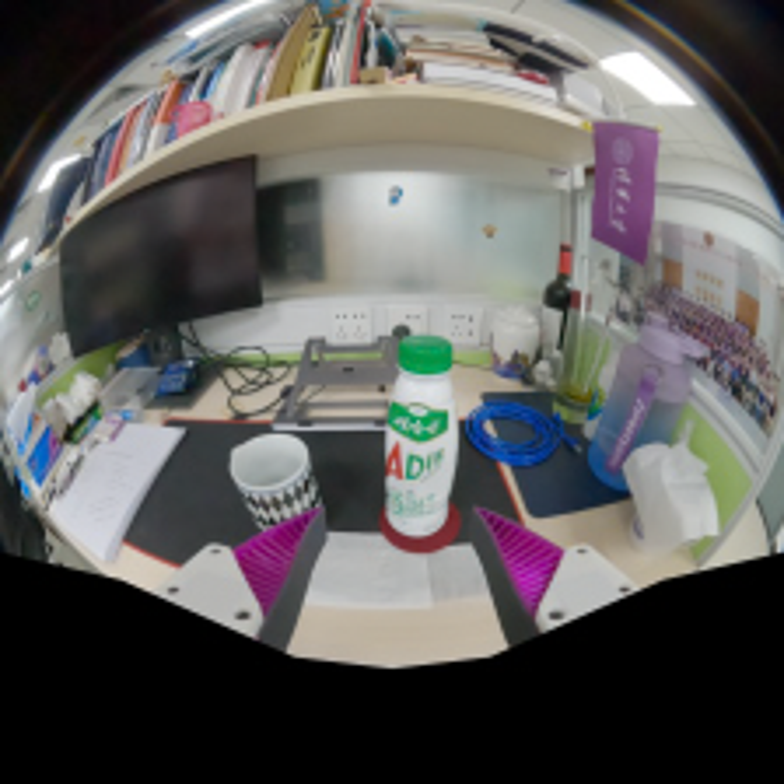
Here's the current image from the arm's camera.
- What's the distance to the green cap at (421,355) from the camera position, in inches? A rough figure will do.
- 9 in
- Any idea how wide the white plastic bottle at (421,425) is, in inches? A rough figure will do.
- 2 in
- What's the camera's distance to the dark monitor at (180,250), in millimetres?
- 446 mm
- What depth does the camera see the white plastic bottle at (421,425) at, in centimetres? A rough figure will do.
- 23 cm
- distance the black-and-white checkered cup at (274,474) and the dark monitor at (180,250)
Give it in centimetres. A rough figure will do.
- 49 cm
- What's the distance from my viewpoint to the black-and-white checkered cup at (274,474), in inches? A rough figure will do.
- 12 in
